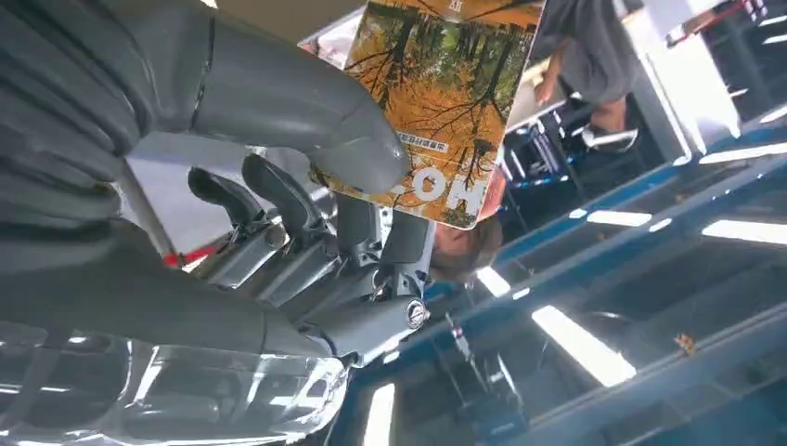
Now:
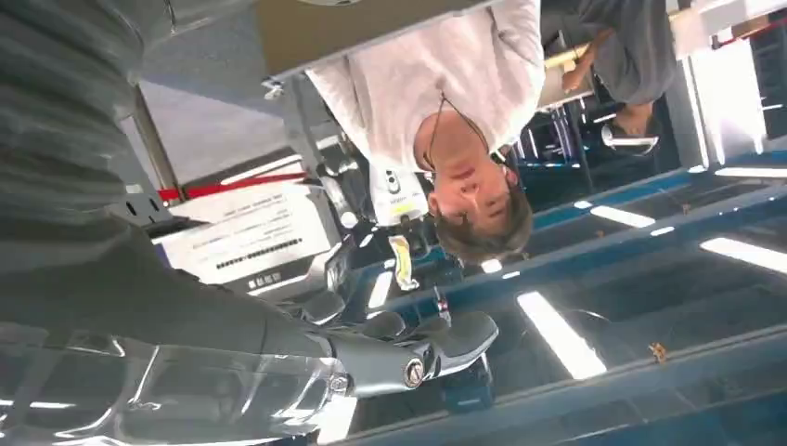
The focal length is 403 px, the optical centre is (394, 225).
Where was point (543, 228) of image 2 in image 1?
[544, 242]
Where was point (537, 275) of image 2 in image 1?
[547, 289]
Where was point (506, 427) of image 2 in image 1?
out of view
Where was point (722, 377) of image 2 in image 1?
[756, 359]
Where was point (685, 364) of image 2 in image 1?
[715, 351]
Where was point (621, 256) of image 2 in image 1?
[626, 257]
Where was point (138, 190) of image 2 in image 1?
hidden
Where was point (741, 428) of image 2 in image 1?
out of view
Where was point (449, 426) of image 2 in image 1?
out of view
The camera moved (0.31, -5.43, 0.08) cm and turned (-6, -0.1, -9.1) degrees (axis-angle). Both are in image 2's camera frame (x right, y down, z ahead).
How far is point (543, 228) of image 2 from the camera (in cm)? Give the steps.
Match in image 1: (544, 242)
Lens distortion: small
Without the rotation = (544, 242) rotated by (6, 0.1, 9.1) degrees = (543, 223)
Disparity in y = 223 − 228 = -5 px, too small to triangulate
Estimated depth ≈ 490.8 cm
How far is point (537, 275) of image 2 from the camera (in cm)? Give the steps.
Match in image 1: (547, 289)
Lens distortion: small
Without the rotation = (547, 289) rotated by (6, 0.1, 9.1) degrees = (537, 270)
Disparity in y = 270 − 275 = -5 px, too small to triangulate
Estimated depth ≈ 420.2 cm
